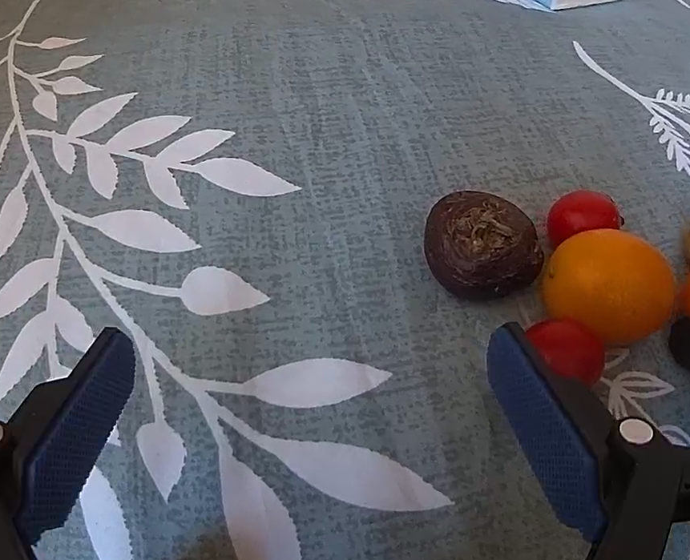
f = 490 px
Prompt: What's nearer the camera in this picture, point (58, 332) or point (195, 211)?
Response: Point (58, 332).

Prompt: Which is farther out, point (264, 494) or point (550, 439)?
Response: Point (264, 494).

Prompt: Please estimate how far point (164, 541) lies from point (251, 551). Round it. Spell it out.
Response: Two centimetres.

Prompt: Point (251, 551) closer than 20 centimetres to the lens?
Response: Yes.

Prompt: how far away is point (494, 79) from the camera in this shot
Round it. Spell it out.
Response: Twenty-three centimetres.

